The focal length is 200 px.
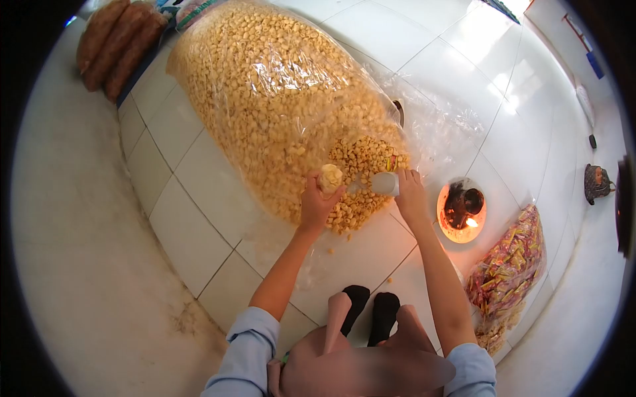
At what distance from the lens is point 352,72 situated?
0.407m

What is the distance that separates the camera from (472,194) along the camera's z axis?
1.498ft

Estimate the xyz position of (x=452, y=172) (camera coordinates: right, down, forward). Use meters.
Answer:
(0.400, -0.103, 0.520)

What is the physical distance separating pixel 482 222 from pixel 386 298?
387mm

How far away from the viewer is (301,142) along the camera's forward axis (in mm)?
464

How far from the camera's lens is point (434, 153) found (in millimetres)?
491

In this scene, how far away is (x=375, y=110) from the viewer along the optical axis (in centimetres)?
46.4

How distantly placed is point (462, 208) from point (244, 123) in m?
0.595

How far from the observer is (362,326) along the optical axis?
0.503m

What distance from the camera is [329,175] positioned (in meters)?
0.353

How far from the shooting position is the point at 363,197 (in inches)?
21.08

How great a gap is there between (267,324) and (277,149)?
0.366m

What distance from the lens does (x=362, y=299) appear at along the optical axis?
0.523m

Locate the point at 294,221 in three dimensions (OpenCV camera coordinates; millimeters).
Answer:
(-65, 37, 494)

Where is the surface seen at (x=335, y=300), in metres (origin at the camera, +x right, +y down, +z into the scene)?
(0.026, 0.167, 0.333)

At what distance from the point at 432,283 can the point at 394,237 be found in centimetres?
24.2

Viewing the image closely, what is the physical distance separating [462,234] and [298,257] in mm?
489
